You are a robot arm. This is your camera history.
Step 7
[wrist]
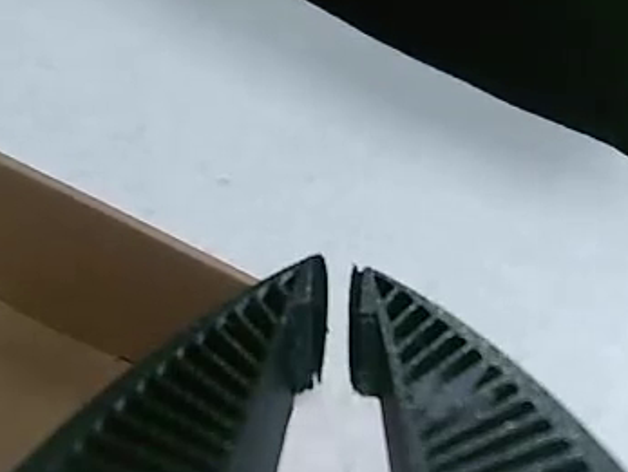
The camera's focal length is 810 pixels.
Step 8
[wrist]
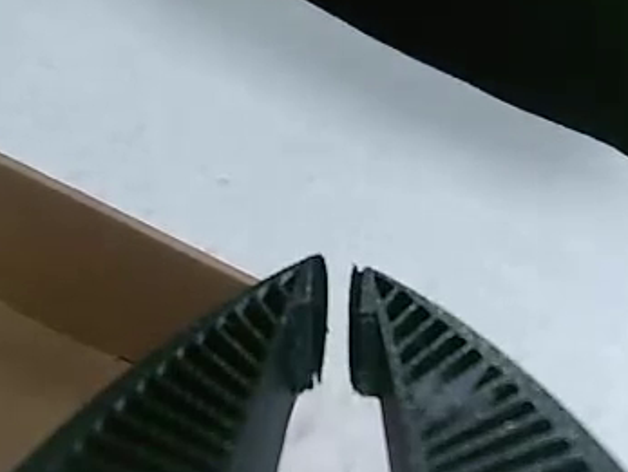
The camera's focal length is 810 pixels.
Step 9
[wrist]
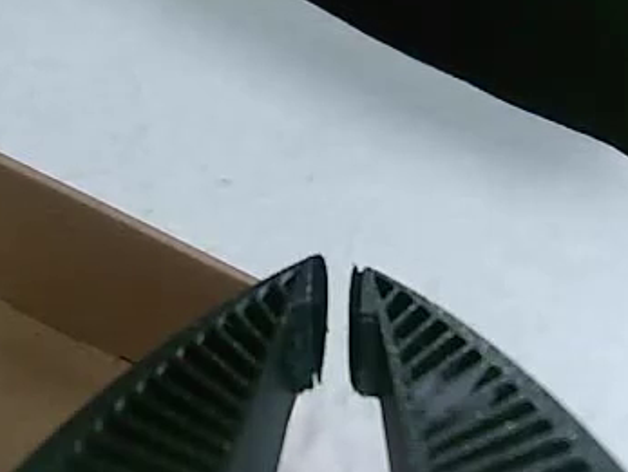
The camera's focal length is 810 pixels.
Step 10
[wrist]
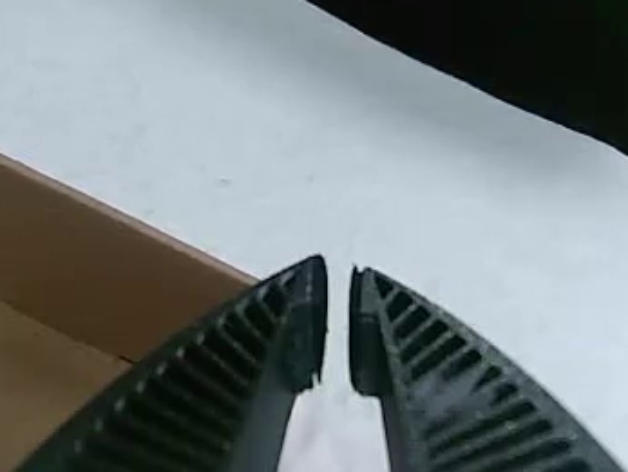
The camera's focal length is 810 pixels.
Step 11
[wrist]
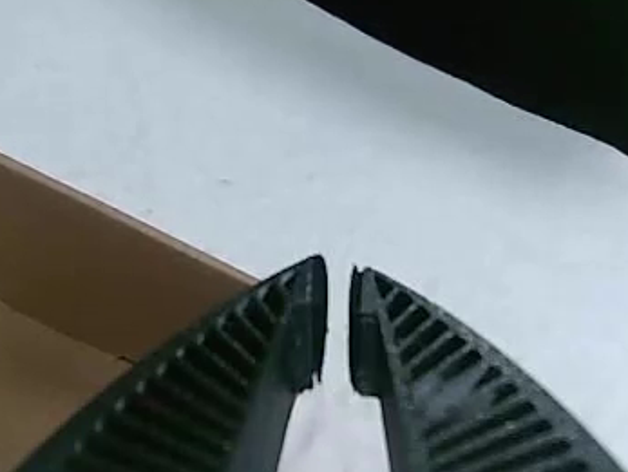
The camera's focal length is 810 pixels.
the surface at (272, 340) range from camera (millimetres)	109
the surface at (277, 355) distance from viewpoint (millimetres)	110
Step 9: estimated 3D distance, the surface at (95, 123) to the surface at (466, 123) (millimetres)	177
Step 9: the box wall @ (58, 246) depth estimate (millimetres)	226
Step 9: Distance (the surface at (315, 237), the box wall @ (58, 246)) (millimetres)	108
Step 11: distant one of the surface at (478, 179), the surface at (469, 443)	surface at (478, 179)
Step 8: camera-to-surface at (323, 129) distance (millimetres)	362
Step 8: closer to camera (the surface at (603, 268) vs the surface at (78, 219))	surface at (78, 219)
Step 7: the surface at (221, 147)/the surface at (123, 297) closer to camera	surface at (123, 297)
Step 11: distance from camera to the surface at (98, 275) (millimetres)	228
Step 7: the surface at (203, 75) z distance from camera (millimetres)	366
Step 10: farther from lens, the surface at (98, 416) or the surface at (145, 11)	surface at (145, 11)
